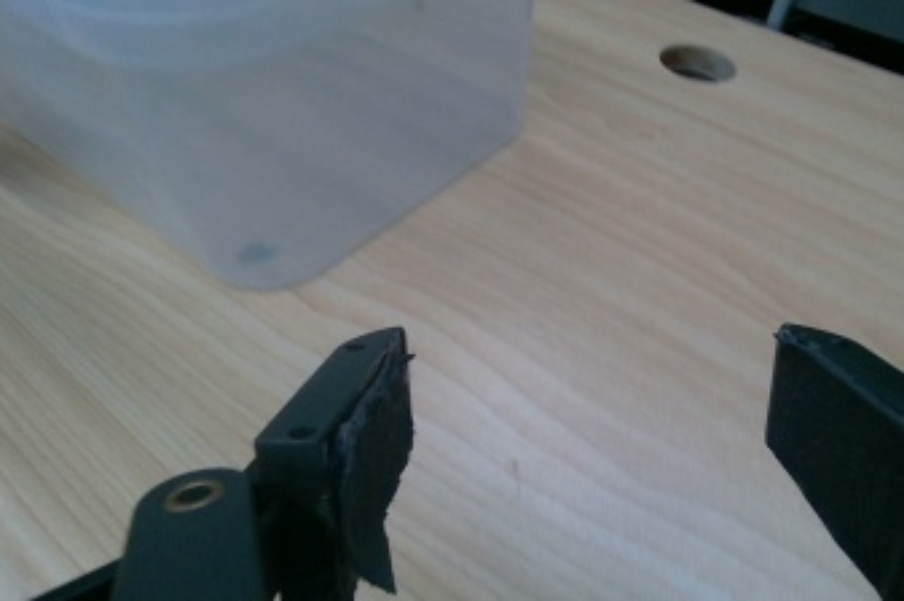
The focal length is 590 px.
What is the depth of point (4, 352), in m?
0.196
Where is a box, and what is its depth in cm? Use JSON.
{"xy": [266, 119], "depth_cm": 18.3}
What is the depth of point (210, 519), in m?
0.061
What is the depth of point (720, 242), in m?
0.262
